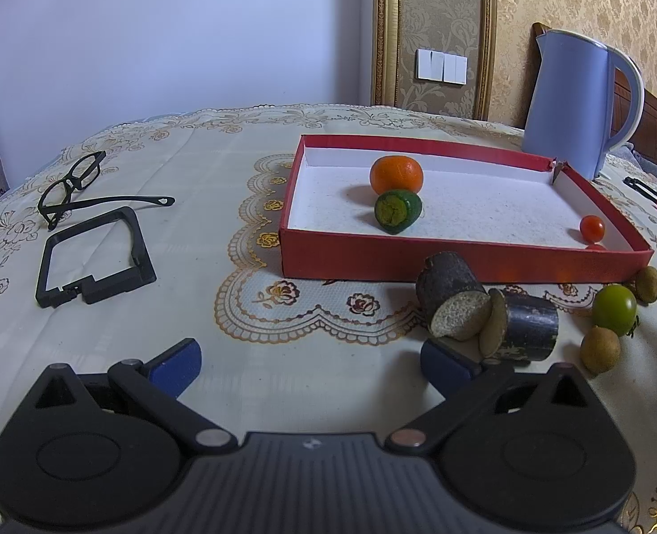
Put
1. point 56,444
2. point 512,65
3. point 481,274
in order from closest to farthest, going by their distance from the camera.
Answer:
point 56,444, point 481,274, point 512,65

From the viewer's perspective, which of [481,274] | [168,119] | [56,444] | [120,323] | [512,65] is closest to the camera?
[56,444]

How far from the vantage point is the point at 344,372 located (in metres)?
0.145

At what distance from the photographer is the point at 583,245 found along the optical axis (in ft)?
0.782

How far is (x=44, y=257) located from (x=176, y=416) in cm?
23.4

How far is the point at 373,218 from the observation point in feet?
0.817

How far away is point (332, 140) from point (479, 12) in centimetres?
85.0

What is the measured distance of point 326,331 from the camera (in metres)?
0.164

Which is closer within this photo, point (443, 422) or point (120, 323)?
point (443, 422)

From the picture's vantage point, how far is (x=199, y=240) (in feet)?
0.739

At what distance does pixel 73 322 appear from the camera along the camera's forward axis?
154 millimetres

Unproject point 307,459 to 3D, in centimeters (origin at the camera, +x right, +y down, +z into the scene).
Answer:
(-0.3, 3.6, 5.5)

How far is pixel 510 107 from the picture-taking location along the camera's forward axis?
0.933 metres

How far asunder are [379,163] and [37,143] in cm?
105.9

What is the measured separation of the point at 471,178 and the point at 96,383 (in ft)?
1.169

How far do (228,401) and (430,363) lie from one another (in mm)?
86

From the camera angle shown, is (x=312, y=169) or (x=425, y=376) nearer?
(x=425, y=376)

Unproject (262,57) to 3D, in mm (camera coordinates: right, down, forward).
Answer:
(-170, -559, 754)

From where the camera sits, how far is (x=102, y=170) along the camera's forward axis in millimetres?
348

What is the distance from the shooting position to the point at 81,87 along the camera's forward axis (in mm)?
638

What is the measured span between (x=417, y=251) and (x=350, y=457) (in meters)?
0.136

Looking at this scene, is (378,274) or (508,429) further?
(378,274)

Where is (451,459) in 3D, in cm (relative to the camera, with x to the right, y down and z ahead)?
(2.4, 3.6, 5.3)
